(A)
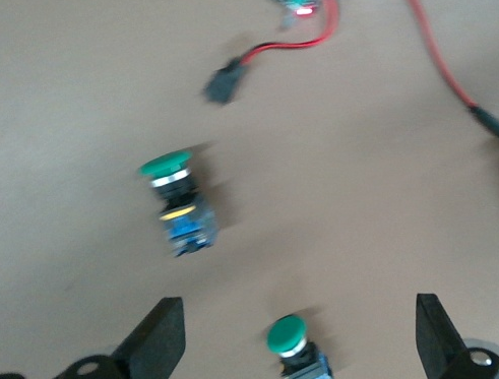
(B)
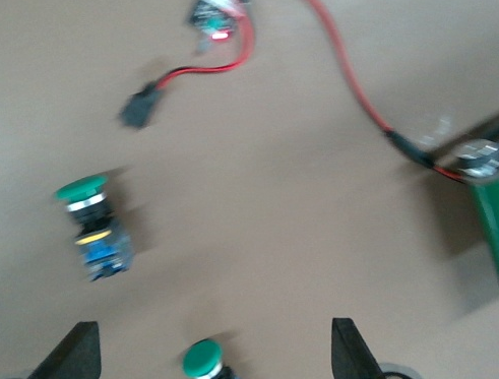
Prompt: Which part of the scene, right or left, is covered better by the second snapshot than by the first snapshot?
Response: right

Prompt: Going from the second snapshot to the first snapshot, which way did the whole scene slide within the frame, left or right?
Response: right

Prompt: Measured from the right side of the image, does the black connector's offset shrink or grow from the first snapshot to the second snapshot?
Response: grow

